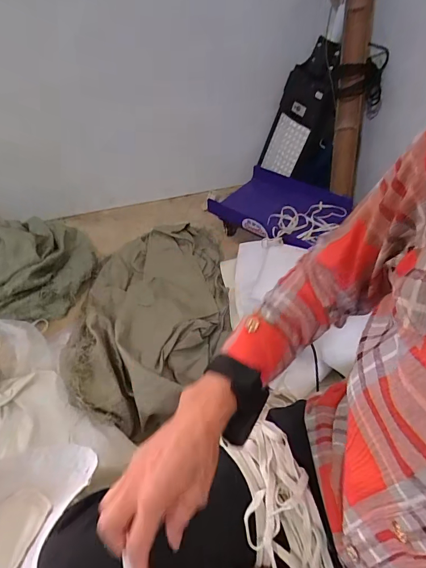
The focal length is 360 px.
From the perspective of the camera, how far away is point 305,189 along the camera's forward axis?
1349mm

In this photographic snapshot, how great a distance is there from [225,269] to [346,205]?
20.22 inches

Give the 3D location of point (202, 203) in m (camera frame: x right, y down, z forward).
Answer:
(-0.043, -0.329, 1.484)

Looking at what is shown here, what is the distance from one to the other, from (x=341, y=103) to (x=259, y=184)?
370 mm

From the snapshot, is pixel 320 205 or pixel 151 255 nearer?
pixel 151 255

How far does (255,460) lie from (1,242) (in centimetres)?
96.0

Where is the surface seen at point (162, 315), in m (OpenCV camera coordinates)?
(-0.138, 0.086, 0.991)

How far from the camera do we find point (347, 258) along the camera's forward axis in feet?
1.058

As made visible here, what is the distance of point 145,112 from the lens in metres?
1.110

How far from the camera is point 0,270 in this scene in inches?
41.56

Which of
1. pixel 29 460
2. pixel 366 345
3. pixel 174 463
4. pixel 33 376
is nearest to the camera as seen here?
pixel 366 345

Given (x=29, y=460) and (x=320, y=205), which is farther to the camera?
(x=320, y=205)

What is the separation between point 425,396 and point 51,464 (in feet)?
1.589

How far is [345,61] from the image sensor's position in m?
1.116

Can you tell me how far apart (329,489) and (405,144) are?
142.8cm

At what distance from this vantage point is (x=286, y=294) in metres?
0.386

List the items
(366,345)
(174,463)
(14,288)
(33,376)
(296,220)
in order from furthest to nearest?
1. (296,220)
2. (14,288)
3. (33,376)
4. (174,463)
5. (366,345)

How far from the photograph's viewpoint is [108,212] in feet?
4.678

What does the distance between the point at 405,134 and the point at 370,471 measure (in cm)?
145.0

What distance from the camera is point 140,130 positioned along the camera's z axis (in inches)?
47.71

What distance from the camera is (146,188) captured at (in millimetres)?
1599

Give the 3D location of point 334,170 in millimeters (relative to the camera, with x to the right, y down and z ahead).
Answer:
(442, -413, 1324)
